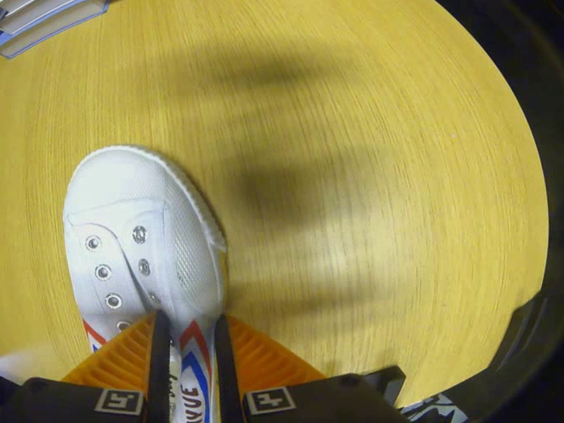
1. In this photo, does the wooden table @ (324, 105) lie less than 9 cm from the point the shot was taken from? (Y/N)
N
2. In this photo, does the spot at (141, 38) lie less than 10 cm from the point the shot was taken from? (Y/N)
N
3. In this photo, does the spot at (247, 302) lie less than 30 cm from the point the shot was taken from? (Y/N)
Y
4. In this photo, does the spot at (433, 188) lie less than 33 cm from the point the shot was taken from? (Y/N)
Y
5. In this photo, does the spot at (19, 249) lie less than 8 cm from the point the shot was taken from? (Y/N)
N
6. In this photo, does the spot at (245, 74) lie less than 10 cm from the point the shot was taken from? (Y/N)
N
